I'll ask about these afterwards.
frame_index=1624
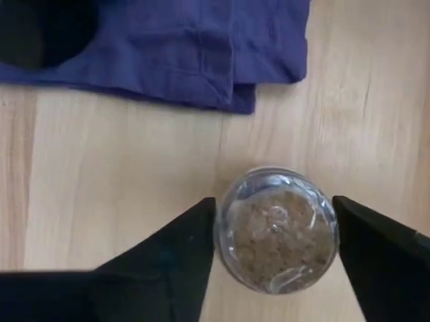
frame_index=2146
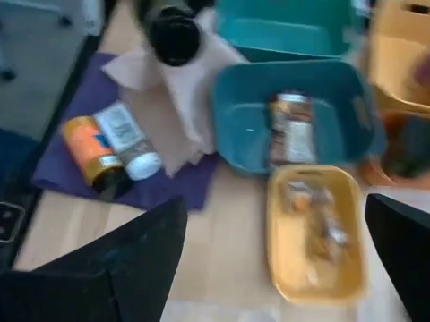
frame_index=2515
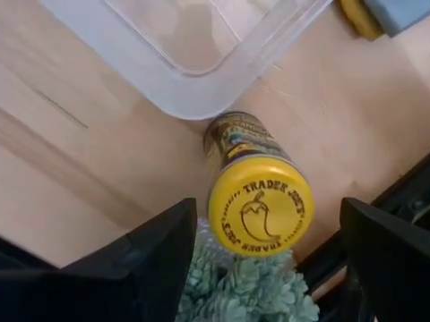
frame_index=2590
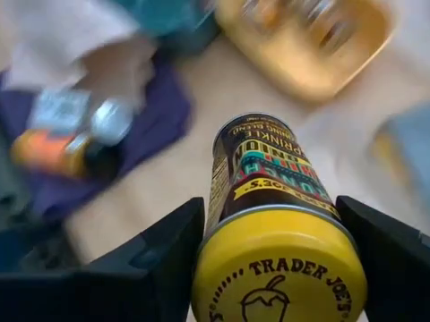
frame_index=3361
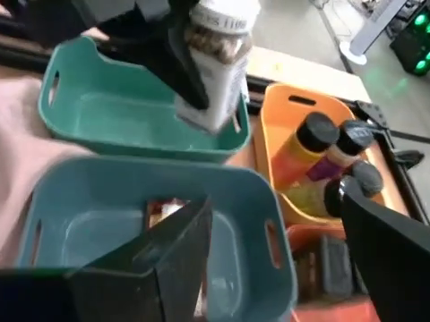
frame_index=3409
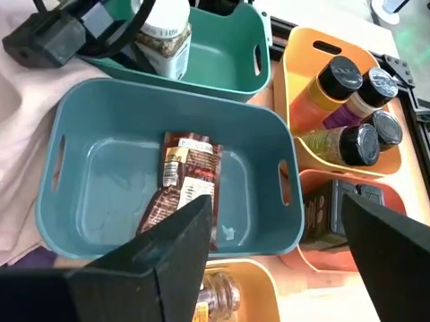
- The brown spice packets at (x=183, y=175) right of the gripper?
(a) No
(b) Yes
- a
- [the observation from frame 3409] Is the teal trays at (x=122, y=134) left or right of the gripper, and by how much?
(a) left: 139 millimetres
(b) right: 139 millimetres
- a
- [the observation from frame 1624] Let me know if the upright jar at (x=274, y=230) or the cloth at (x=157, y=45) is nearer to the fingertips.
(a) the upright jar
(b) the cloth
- a
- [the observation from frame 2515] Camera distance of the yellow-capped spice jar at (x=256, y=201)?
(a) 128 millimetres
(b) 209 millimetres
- a
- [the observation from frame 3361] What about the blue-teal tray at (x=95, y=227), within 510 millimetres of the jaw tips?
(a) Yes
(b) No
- a
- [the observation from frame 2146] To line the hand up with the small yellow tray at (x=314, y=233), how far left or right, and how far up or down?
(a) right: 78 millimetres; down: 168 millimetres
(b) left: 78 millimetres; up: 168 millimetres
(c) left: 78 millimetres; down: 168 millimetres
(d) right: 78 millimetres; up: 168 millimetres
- a
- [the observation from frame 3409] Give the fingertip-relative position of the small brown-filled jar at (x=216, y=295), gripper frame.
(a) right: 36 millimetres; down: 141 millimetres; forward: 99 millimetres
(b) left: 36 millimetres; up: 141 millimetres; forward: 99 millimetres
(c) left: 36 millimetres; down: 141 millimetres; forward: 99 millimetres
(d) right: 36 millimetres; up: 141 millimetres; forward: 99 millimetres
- c
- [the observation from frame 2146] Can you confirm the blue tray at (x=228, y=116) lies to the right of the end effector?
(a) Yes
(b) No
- b
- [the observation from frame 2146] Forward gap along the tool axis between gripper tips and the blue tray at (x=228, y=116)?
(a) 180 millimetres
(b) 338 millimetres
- b
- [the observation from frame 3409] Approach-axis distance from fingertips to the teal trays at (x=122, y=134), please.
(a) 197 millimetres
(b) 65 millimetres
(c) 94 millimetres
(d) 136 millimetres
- a
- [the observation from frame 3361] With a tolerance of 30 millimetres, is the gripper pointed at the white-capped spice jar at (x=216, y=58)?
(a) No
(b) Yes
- a
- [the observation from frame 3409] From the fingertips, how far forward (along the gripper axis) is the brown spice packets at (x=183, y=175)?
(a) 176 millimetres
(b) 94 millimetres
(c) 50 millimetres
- a
